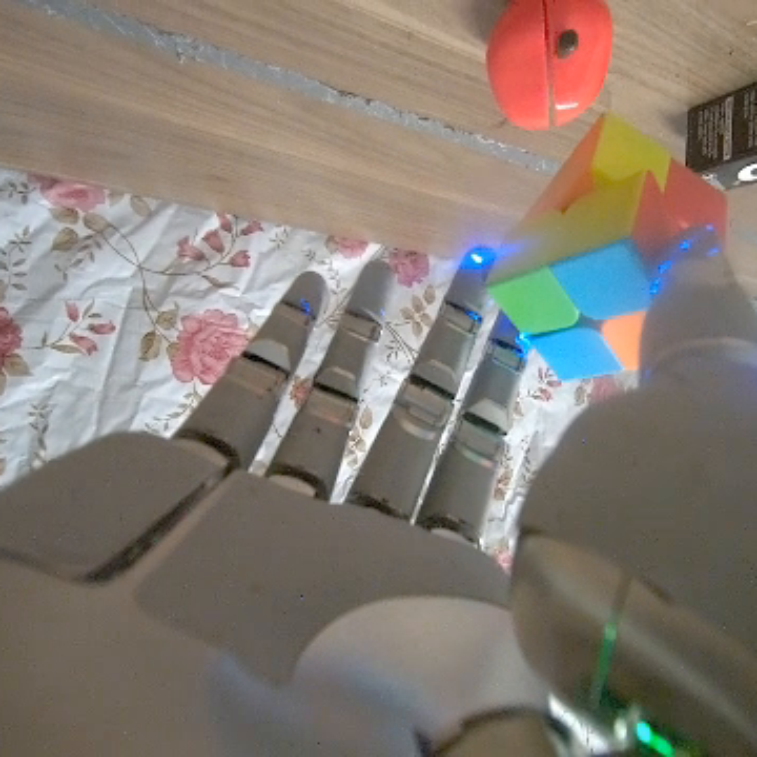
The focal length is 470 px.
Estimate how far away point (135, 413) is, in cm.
48.8
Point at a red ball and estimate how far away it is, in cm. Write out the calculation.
Location: (551, 59)
Opposite edges: (486, 65), (608, 65)
Apparent size = 608 - 486 = 122 px
True size: about 5.7 cm
Depth = focal length * true size / apparent size = 470 * 5.7 / 122 = 22.0 cm
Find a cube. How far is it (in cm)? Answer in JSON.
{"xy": [606, 249], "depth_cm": 11.3}
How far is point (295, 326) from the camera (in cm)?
14.6
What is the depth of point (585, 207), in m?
0.12
